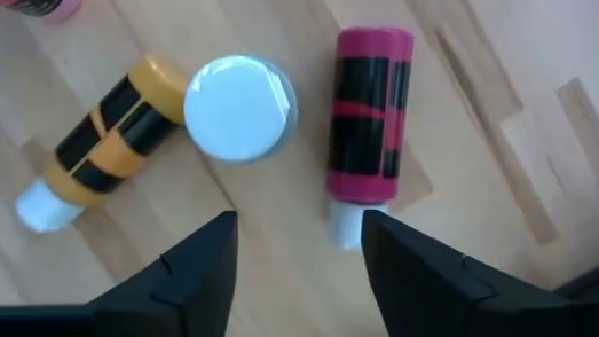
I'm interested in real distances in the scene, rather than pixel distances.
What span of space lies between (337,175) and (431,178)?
2.19 inches

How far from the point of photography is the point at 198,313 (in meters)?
0.066

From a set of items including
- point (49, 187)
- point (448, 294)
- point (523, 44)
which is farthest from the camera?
point (523, 44)

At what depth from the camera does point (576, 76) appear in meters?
0.190

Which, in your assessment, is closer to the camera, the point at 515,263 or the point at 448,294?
the point at 448,294

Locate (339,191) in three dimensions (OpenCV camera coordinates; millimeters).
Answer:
(18, 11, 173)

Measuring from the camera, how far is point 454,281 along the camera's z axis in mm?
67

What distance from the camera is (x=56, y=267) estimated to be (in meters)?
0.202

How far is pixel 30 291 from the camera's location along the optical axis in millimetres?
204

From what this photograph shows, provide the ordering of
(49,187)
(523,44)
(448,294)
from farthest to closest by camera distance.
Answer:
(523,44) > (49,187) > (448,294)

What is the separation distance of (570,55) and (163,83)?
0.193 metres

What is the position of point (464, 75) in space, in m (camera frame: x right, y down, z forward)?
(0.081, -0.046, 0.189)

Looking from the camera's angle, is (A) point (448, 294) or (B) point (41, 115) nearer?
(A) point (448, 294)

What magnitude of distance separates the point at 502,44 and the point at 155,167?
0.186 m

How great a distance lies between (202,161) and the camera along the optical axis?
0.194 m

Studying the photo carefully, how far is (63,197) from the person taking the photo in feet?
0.545

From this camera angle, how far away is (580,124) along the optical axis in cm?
19.3

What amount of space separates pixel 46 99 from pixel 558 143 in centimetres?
26.5

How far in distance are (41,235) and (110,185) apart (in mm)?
69

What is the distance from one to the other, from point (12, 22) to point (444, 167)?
0.235 m

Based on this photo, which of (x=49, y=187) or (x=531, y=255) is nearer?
(x=49, y=187)

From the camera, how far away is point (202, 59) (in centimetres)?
18.5

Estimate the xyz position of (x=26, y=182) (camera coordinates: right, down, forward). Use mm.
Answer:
(-150, 8, 193)
